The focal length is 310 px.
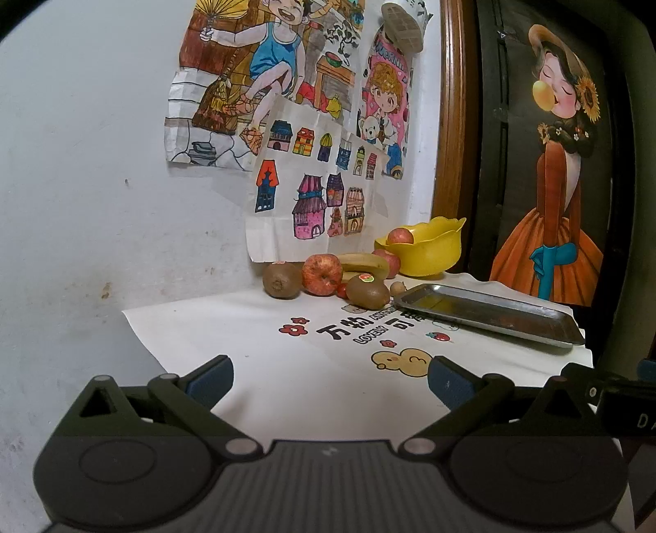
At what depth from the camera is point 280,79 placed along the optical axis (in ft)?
1.276

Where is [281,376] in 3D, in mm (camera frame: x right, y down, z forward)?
(-41, 75, 248)

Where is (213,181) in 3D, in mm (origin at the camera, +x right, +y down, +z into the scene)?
(-154, -139, 364)

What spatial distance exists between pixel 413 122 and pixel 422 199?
24.0cm

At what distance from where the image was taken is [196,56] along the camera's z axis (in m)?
0.270

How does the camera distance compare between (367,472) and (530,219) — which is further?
(530,219)

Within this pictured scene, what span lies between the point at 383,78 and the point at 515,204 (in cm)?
68.2

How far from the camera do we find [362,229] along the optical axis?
66.9 cm

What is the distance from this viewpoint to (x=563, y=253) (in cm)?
96.5

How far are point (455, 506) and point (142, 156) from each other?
0.382m

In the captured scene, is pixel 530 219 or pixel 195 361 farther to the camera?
pixel 530 219

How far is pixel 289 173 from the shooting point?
46.5cm

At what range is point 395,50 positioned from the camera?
0.614 m

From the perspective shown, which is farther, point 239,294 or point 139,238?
point 239,294

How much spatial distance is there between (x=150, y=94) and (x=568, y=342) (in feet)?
2.068

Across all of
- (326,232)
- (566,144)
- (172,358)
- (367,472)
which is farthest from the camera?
(566,144)

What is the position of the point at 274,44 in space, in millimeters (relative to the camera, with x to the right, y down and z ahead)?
(-86, -374, 354)

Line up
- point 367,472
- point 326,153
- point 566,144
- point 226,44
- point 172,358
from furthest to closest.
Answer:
point 566,144 > point 326,153 > point 226,44 > point 172,358 > point 367,472

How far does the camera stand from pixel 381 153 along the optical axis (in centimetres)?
65.9

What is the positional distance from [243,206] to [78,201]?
0.765ft

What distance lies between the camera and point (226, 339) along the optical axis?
29.4cm

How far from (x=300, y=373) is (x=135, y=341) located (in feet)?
0.747

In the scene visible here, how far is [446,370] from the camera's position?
0.119 m
